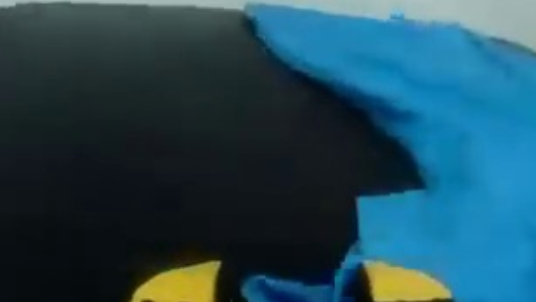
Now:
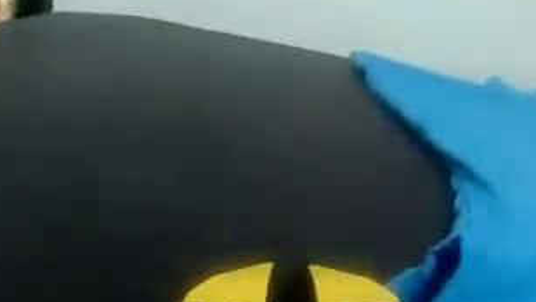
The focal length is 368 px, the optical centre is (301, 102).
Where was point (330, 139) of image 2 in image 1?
[206, 99]
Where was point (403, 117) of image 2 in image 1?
[289, 66]
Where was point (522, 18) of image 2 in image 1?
out of view
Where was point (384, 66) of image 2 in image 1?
[272, 14]
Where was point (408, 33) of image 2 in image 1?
out of view
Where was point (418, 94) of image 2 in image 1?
[311, 40]
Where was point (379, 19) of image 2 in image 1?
out of view
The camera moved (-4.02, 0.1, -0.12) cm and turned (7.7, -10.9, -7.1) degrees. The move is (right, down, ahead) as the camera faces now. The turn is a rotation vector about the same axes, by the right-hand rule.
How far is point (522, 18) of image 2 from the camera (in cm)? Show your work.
Match in image 1: out of view, so can't triangulate
Depth: about 61.9 cm
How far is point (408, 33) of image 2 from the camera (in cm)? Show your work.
Match in image 1: out of view, so can't triangulate
Depth: about 63.0 cm
